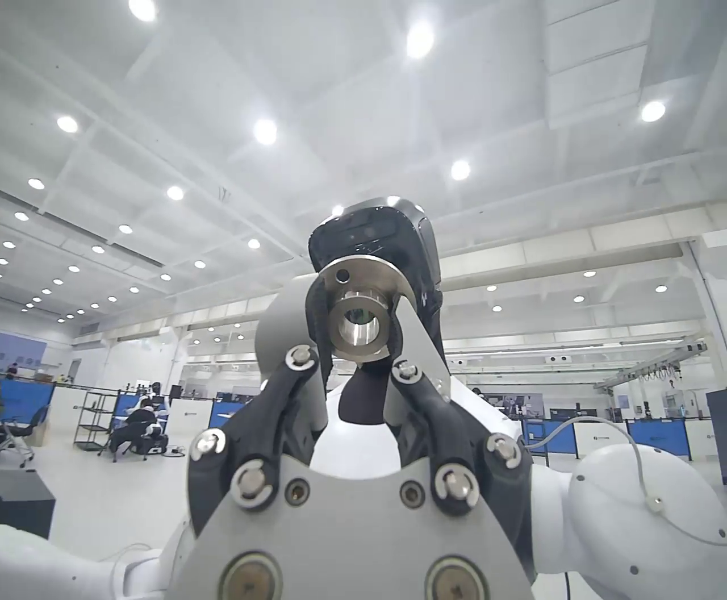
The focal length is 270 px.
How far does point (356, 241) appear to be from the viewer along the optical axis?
1.049ft

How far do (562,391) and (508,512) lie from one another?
29.301ft

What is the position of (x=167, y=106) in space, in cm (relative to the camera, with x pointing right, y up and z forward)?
(-261.0, 275.8, 357.5)

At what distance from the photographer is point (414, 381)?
3.45 inches

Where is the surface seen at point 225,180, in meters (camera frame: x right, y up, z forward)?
(-2.184, 2.096, 4.520)

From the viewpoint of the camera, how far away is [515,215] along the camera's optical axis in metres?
5.045

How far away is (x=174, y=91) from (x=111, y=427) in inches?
206.03

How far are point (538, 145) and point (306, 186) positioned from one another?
373.8 cm

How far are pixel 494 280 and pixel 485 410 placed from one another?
6.281 m

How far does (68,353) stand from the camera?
6.396m

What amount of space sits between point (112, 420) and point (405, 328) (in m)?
6.161

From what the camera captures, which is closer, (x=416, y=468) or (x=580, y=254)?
(x=416, y=468)

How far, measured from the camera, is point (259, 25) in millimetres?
2933

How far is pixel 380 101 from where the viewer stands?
3607mm

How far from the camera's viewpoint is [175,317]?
7262 mm

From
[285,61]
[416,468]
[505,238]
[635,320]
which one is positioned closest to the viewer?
[416,468]

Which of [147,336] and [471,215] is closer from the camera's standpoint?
[471,215]

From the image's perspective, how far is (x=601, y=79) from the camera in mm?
3200

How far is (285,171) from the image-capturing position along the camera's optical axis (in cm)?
445.4

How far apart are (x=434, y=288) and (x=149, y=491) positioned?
14.026ft

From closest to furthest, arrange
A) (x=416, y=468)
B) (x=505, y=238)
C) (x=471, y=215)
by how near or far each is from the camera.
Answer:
1. (x=416, y=468)
2. (x=471, y=215)
3. (x=505, y=238)

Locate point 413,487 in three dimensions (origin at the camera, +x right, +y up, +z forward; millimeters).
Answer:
(14, -42, 61)

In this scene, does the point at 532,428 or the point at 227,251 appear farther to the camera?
the point at 227,251
